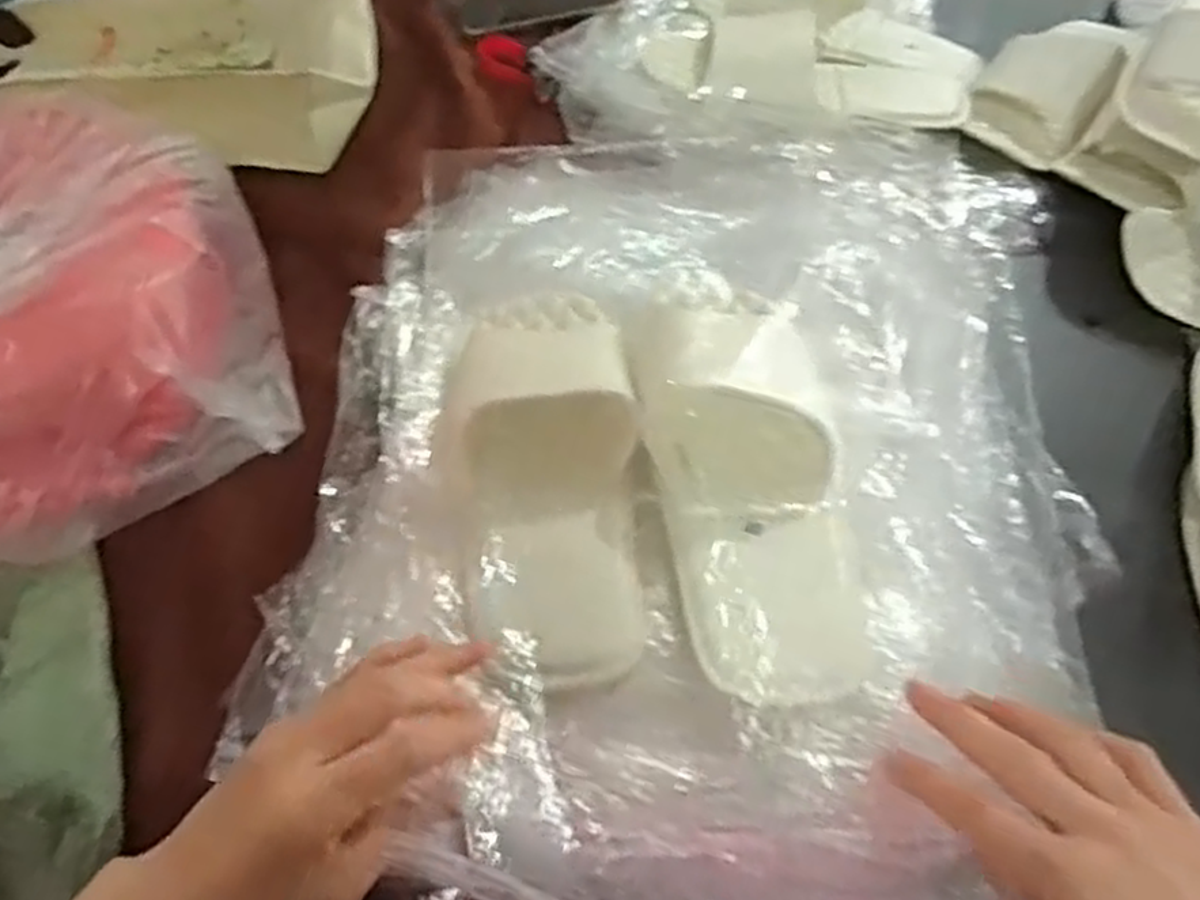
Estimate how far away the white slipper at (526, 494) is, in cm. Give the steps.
Edge pixels: (536, 299), (551, 691)
Physical span parallel to the image plane ≈ 21.7 cm
Apparent span = sqrt((551 - 536)^2 + (691 - 299)^2) = 392 px
Focal length ≈ 1000 px
Distance = focal length * physical span / apparent span = 1000 * 21.7 / 392 = 55.4 cm
